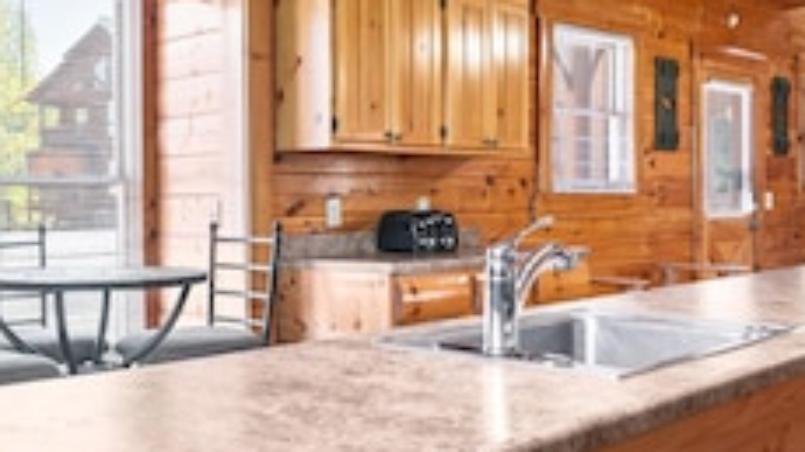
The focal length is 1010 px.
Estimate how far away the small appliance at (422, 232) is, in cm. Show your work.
Endpoints: (374, 232), (459, 232)
Actual span ≈ 38.6 cm
Apparent span = 459 − 374 = 85 px
Depth = focal length × actual span / apparent span = 1010 × 38.6 / 85 = 458.7 cm
